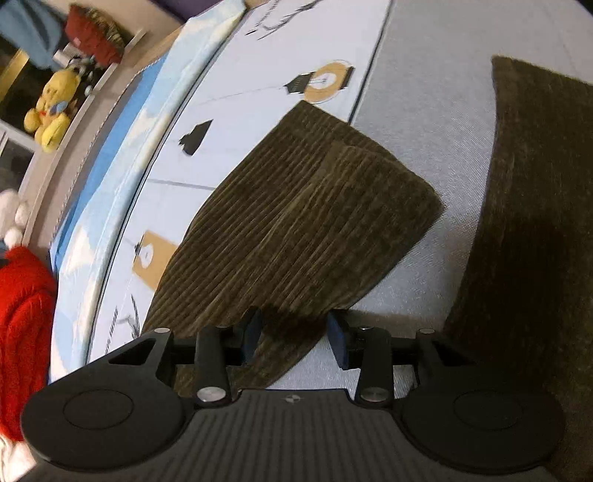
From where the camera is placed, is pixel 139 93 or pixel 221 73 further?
pixel 139 93

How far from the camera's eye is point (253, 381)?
0.15m

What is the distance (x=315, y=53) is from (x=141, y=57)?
1.08 meters

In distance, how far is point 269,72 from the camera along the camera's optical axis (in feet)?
0.93

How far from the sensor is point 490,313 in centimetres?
9.9

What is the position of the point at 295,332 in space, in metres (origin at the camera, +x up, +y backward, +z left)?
(-0.046, -0.146, -0.001)

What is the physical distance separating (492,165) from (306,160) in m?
0.13

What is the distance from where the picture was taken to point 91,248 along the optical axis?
0.43 metres

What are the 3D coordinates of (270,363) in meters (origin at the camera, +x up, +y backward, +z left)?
(-0.064, -0.145, 0.013)

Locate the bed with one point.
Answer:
(426, 55)

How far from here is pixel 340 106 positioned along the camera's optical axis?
20.7cm

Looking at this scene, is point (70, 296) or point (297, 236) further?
point (70, 296)

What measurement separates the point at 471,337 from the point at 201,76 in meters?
0.52

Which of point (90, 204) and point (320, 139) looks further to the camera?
point (90, 204)

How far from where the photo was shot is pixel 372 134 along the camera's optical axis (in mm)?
183

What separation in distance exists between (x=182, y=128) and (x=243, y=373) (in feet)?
1.15

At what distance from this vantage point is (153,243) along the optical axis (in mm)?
298

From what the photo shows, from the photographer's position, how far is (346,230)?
0.14 metres
